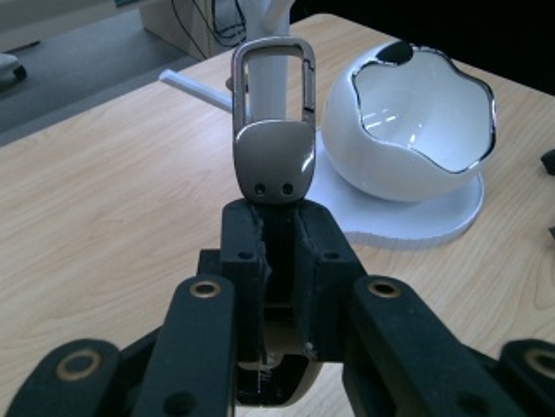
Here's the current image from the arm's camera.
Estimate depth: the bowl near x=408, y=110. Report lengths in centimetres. 34.7
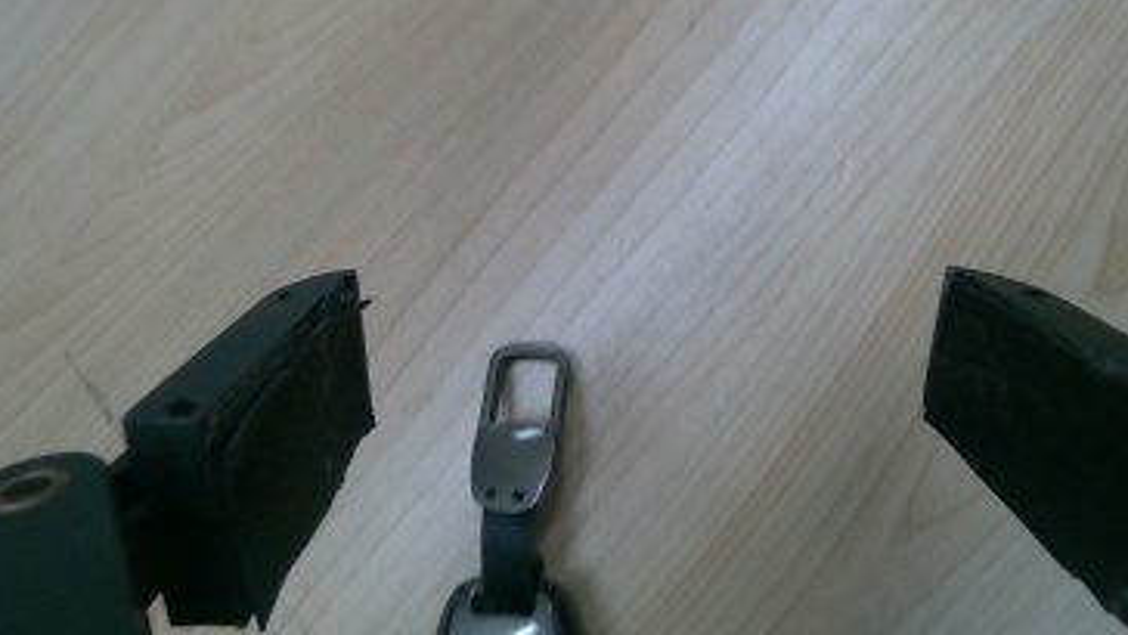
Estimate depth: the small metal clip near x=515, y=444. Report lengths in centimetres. 16.4
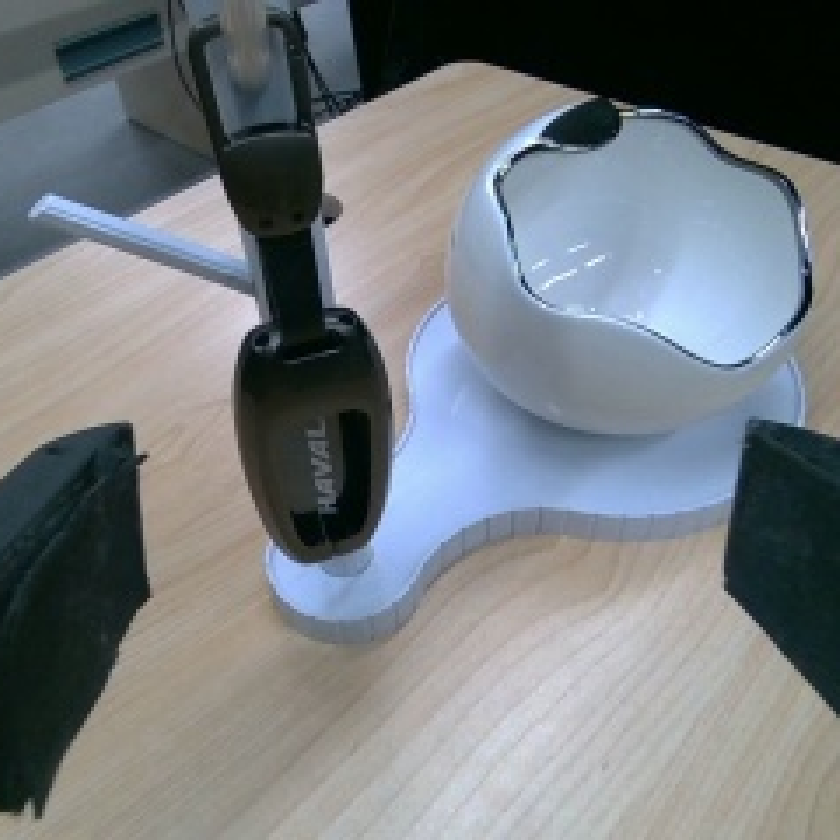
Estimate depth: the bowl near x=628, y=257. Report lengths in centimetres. 33.6
